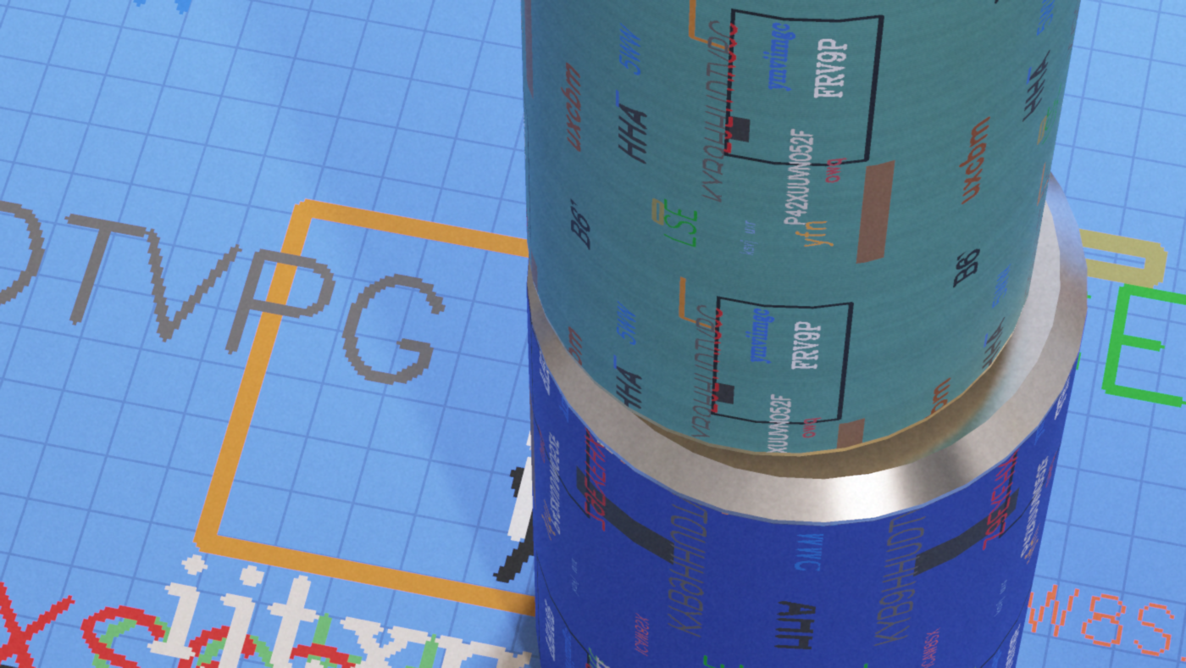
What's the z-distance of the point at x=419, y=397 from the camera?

About 64.3 cm

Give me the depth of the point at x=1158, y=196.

About 66.3 cm

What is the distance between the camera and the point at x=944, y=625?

About 54.8 cm

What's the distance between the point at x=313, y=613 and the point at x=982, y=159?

About 19.5 cm

